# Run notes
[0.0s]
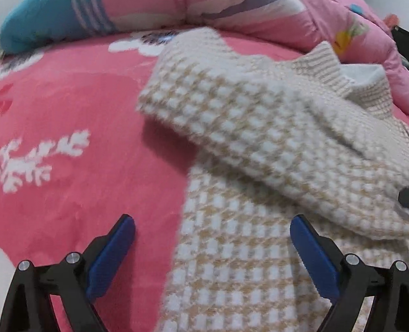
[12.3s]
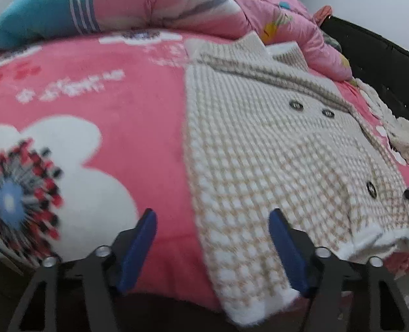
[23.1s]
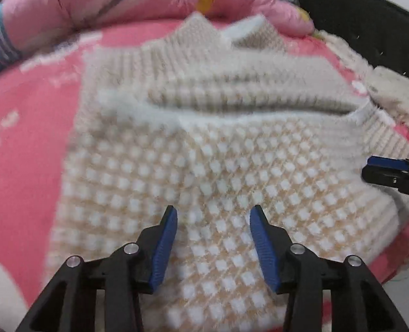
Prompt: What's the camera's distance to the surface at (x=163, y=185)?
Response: about 134mm

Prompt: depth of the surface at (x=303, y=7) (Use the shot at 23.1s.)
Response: about 805mm

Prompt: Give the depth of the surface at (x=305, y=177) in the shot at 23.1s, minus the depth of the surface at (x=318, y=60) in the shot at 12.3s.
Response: -530mm

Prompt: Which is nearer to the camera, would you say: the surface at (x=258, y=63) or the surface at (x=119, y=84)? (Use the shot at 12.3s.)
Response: the surface at (x=119, y=84)

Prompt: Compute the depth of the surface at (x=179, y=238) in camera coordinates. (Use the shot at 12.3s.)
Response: about 138mm

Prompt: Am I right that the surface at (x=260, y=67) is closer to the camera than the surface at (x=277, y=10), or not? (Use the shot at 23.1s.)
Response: yes

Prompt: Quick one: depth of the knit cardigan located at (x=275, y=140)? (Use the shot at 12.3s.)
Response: about 226mm

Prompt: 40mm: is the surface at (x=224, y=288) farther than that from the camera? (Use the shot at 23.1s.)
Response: yes

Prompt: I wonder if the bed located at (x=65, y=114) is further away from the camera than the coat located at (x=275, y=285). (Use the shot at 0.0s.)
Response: yes

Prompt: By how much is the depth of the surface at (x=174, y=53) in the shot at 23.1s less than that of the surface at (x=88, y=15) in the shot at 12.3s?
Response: 156mm

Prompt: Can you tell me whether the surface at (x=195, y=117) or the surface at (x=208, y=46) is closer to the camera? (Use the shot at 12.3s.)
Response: the surface at (x=195, y=117)

